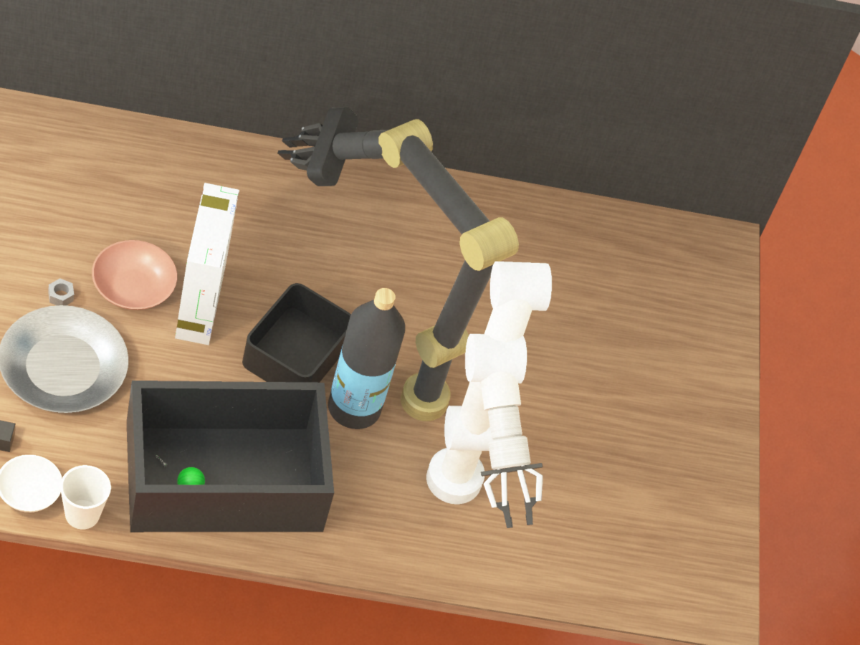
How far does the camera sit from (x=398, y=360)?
3.884 meters

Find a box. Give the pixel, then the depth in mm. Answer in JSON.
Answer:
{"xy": [206, 264], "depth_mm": 3659}

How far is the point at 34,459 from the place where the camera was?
142.65 inches

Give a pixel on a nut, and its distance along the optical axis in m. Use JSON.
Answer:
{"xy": [63, 287], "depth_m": 3.838}

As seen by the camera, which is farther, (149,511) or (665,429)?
(665,429)

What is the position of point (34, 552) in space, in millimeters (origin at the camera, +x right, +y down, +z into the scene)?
(-743, 433, 4419)

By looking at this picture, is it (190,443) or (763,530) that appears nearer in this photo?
(190,443)

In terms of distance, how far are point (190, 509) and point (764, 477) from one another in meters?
1.619

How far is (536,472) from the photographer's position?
3.305 m

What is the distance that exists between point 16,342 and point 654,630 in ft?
3.638

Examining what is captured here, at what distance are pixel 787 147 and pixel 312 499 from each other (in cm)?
106.3

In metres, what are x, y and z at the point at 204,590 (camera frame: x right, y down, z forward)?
(-0.425, 0.505, 4.438)

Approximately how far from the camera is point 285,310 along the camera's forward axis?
3.896 m

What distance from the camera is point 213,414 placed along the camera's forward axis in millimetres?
3707

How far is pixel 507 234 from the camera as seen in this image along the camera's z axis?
3.439 meters

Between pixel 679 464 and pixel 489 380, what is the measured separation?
66.0 centimetres

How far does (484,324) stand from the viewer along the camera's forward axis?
3.957m

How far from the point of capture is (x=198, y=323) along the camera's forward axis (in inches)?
149.16
